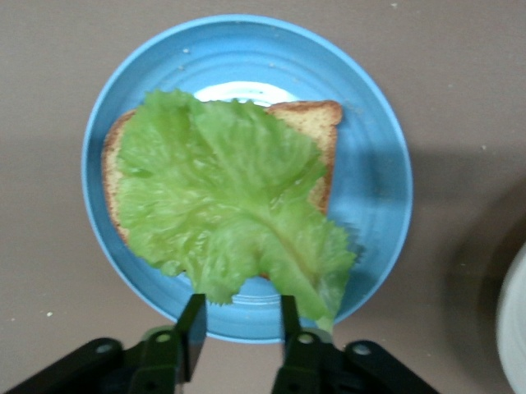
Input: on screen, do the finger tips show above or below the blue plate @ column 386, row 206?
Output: Below
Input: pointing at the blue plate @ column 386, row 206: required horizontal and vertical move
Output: Right: 3.1 inches, then up: 2.1 inches
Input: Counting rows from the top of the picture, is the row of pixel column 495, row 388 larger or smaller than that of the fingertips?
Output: Larger
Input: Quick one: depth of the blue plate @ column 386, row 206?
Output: Roughly 7.1 inches
